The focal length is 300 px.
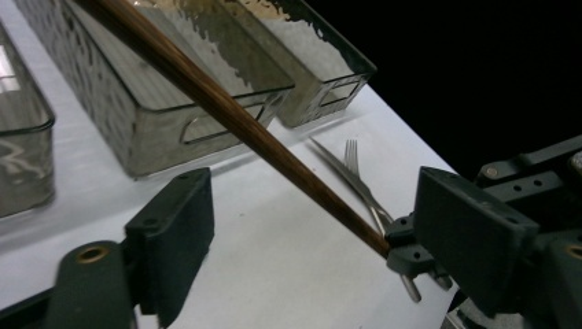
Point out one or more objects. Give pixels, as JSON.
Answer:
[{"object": "chopstick", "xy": [227, 108]}]

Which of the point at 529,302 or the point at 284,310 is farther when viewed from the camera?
the point at 284,310

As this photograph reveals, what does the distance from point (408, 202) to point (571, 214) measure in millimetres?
249

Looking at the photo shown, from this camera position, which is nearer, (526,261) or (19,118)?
(526,261)

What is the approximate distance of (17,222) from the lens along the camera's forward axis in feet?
0.596

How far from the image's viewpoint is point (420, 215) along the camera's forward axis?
9.3 cm

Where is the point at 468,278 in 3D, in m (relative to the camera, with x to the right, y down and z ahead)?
(0.044, 0.028, 0.073)

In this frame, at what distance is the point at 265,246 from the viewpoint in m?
0.255

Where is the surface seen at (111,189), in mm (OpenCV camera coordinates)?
(-134, 19, 221)

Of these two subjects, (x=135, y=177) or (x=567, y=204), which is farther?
(x=135, y=177)

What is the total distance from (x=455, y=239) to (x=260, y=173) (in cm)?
23.8

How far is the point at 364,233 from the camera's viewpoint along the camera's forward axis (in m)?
0.125

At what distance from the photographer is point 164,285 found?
6.7 centimetres

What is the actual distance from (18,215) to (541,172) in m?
0.302

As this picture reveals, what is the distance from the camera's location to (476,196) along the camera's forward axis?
0.241 ft

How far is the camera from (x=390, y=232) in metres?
0.148

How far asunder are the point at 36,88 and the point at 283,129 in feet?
0.791

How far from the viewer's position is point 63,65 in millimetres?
250
